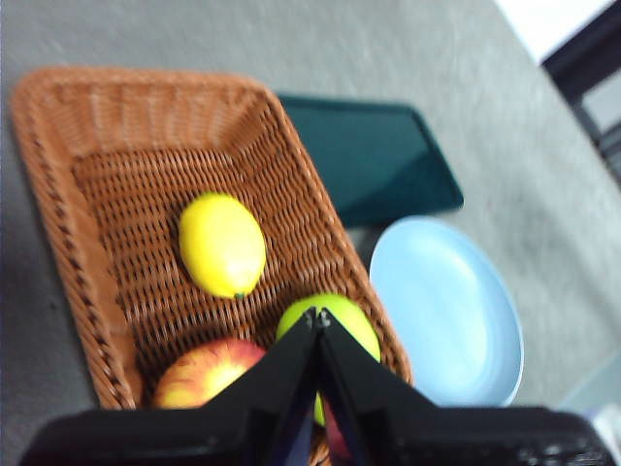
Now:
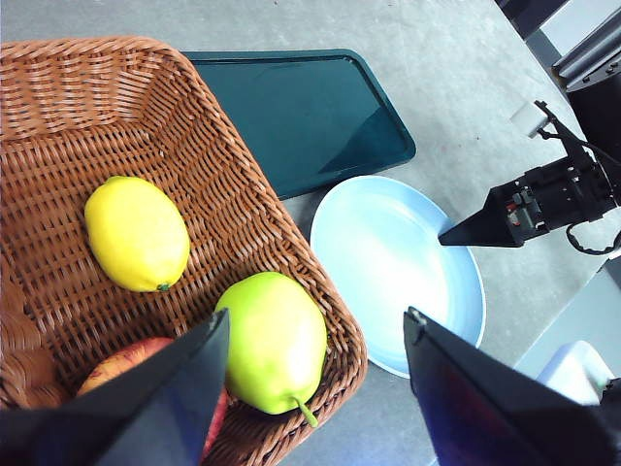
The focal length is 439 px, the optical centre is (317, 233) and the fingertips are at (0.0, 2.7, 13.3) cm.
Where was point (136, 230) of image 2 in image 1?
[225, 241]
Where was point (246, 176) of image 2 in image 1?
[318, 206]
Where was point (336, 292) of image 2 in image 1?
[387, 323]
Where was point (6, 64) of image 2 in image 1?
[132, 88]
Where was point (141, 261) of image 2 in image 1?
[225, 270]
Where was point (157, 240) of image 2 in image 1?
[241, 252]
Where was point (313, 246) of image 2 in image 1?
[371, 277]
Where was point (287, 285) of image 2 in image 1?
[349, 308]
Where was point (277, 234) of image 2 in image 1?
[340, 262]
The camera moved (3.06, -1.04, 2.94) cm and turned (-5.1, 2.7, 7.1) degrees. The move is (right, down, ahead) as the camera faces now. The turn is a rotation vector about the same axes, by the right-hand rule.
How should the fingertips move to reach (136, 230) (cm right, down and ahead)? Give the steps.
In image 1: (225, 241)
Lens distortion: small
With the camera's turn undone = (225, 241) rotated by (5.1, -2.7, -7.1) degrees = (202, 215)
Parallax in x = 202 - 136 = 66 px
Pixels from centre = 202 - 317 = -115 px
Depth = (focal length × move right - pixels from centre × move ahead) / parallax = (439 × 3.06 - (-115) × 2.94) / 66 = (1343.34 - (-338.1)) / 66 = 1681.44 / 66 = 25.5 cm
Right of the camera = (x - centre x) × depth / focal length = (136 - 317) × 25.5 / 439 = -10.5 cm
Down from the camera = (y - centre y) × depth / focal length = (230 - 233) × 25.5 / 439 = -0.2 cm
From the fingertips = (right, down, depth) - fingertips = (-10.5, -0.2, 25.5) - (0.0, 2.7, 13.3) = (-10.5, -2.9, 12.2) cm
Between the fingers? no
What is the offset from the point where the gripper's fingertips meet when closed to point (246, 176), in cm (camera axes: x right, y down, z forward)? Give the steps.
In image 1: (318, 206)
Lens distortion: small
With the camera's turn undone = (318, 206) rotated by (5.1, -2.7, -7.1) degrees = (291, 168)
Parallax in x = 291 - 246 = 45 px
Pixels from centre = 291 - 317 = -26 px
Depth = (focal length × move right - pixels from centre × move ahead) / parallax = (439 × 3.06 - (-26) × 2.94) / 45 = (1343.34 - (-76.44)) / 45 = 1419.78 / 45 = 31.6 cm
Right of the camera = (x - centre x) × depth / focal length = (246 - 317) × 31.6 / 439 = -5.1 cm
Down from the camera = (y - centre y) × depth / focal length = (176 - 233) × 31.6 / 439 = -4.1 cm
From the fingertips = (right, down, depth) - fingertips = (-5.1, -4.1, 31.6) - (0.0, 2.7, 13.3) = (-5.1, -6.8, 18.3) cm
Between the fingers? no
